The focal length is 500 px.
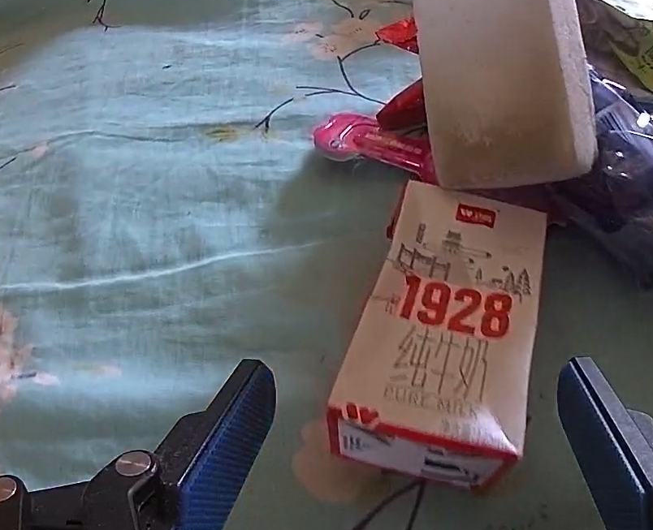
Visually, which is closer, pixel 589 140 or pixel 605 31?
pixel 589 140

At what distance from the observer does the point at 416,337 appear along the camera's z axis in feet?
0.418

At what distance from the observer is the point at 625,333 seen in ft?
0.506

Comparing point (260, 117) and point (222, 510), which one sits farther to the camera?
point (260, 117)

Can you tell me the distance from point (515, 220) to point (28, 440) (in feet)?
0.581

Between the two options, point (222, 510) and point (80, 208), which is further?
point (80, 208)

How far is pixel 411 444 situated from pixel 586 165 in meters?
0.091

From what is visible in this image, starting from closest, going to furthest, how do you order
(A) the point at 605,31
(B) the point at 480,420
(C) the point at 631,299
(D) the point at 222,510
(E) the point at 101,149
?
1. (D) the point at 222,510
2. (B) the point at 480,420
3. (C) the point at 631,299
4. (E) the point at 101,149
5. (A) the point at 605,31

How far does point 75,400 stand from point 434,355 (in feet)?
0.382

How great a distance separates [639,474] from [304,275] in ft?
0.414

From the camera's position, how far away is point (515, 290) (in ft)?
0.439

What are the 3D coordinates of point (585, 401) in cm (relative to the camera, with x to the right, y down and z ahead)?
(5.2, 2.9, 9.0)

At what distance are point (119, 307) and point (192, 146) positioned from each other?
0.272 feet

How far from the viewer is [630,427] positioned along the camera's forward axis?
78 mm

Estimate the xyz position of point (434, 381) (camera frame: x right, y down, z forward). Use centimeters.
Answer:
(2.6, 2.9, 11.8)

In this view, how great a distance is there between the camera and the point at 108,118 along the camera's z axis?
0.230m

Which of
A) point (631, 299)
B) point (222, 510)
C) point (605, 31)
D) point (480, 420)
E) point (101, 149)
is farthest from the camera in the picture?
point (605, 31)

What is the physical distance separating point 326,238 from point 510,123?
7.9 cm

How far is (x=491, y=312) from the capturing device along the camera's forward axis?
13.1 cm

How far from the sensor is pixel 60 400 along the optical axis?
0.485 feet

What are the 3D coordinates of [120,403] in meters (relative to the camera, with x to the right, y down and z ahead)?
(-0.067, 0.044, 0.148)

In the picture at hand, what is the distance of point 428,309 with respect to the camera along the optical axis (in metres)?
0.134

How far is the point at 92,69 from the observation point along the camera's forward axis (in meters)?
0.258
